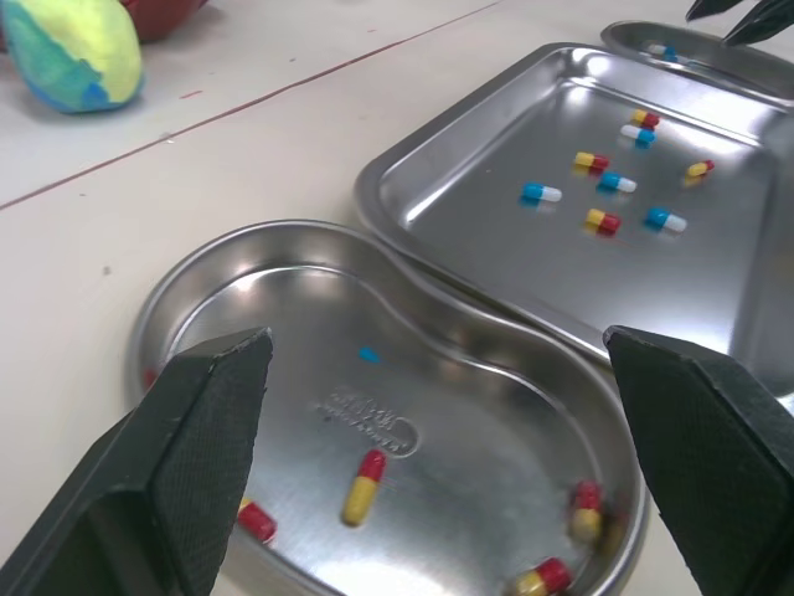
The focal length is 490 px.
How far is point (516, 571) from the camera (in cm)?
14.2
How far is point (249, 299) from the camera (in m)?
0.201
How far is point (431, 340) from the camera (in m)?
0.198
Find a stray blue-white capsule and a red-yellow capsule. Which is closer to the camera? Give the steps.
Stray blue-white capsule: pixel (660, 217), depth ≈ 26.8 cm
Red-yellow capsule: pixel (362, 493), depth ≈ 15.2 cm
Depths: 15.2 < 26.8
Closer: red-yellow capsule
